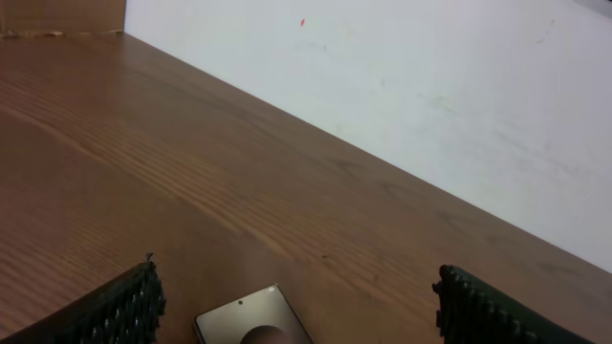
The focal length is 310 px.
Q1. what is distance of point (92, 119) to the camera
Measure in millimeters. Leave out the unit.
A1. 373

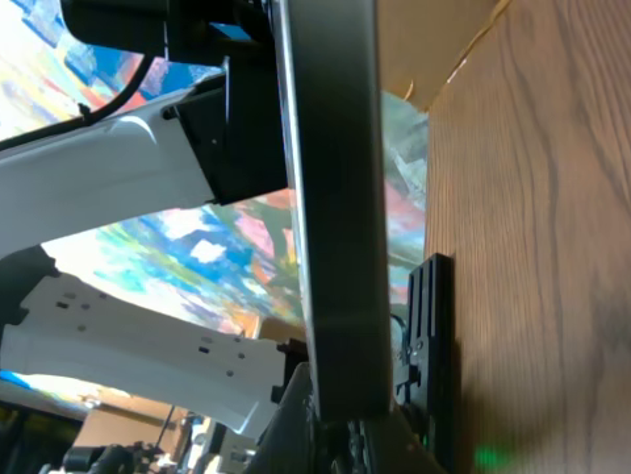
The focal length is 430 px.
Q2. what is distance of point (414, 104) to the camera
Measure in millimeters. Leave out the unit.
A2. 743

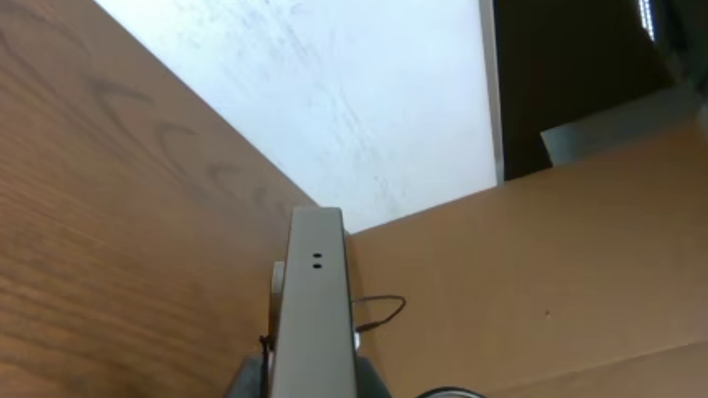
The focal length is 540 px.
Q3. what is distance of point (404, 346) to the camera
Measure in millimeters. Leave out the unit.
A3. 1135

